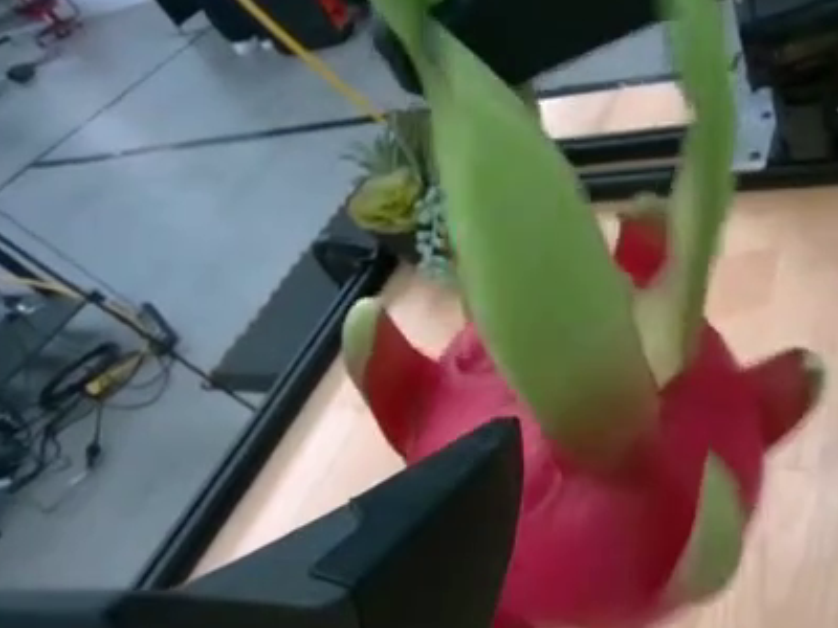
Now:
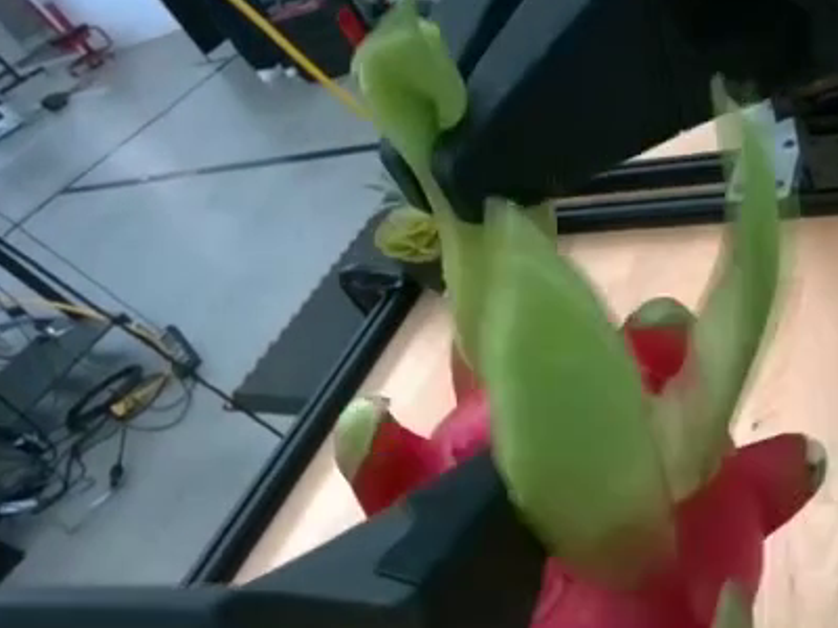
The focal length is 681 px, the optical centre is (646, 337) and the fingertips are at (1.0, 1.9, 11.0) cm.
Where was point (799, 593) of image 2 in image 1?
[768, 557]
